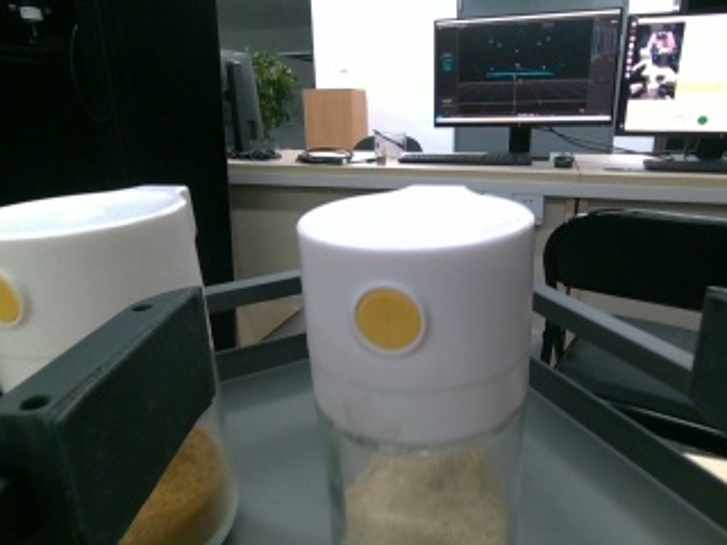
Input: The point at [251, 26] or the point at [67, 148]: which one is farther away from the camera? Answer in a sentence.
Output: Seen from the camera, of the point at [251, 26] and the point at [67, 148] the further one is the point at [251, 26].
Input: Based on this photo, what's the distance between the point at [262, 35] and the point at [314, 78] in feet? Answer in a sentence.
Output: The point at [314, 78] lies at a distance from the point at [262, 35] of about 2.0ft.
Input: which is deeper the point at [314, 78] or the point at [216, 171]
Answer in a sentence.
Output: Of the point at [314, 78] and the point at [216, 171], the one farther from the camera is the point at [314, 78].
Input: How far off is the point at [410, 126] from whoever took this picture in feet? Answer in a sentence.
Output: The picture puts the point at [410, 126] at a depth of 12.6ft.
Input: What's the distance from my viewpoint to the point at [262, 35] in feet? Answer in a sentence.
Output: Seen from the camera, the point at [262, 35] lies at a depth of 14.1ft.
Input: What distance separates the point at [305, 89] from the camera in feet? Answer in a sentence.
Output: Seen from the camera, the point at [305, 89] lies at a depth of 13.0ft.
